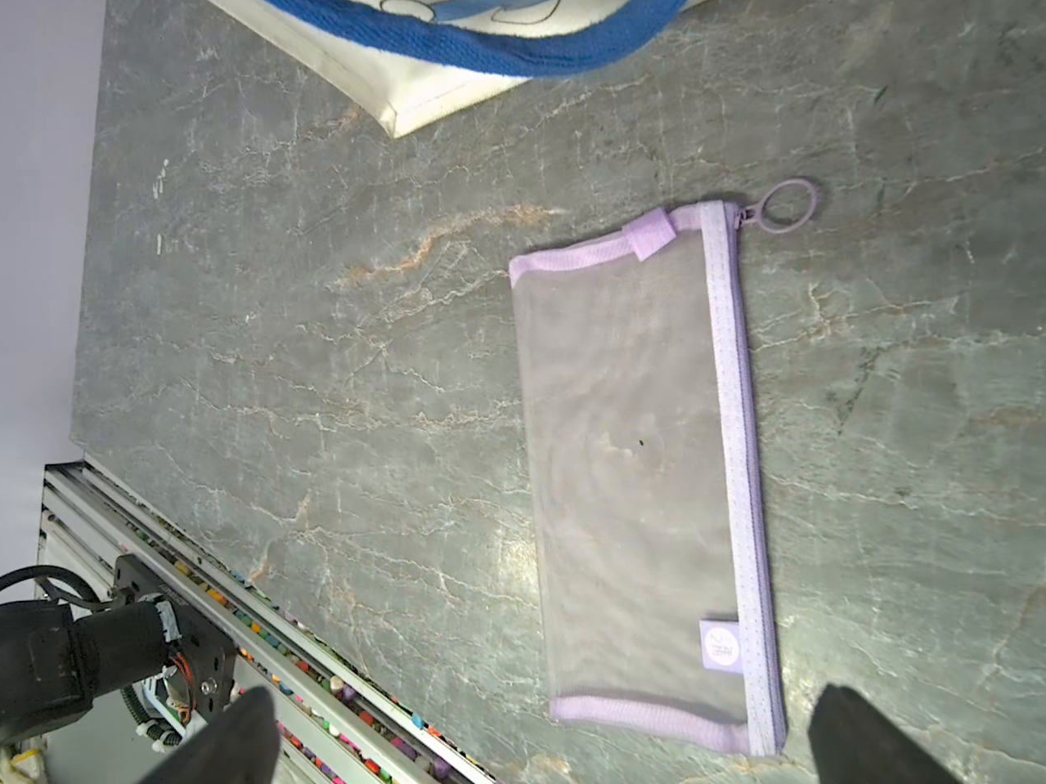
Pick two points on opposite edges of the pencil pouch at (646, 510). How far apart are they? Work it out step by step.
Physical size ~ 23.0 cm
Opposite edges: (634, 728), (664, 210)
Size in the image = sqrt((664 - 634)**2 + (728 - 210)**2) = 519 px
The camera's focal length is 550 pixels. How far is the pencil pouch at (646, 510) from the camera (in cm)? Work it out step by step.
Distance from the camera = focal length * physical size / size in the image = 550 * 23.0 / 519 = 24.4 cm
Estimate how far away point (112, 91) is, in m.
0.548
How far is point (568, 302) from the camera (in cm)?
28.2
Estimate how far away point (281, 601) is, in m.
0.416
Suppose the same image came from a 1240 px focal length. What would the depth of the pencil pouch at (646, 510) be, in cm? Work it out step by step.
Distance from the camera = focal length * physical size / size in the image = 1240 * 23.0 / 519 = 55.0 cm
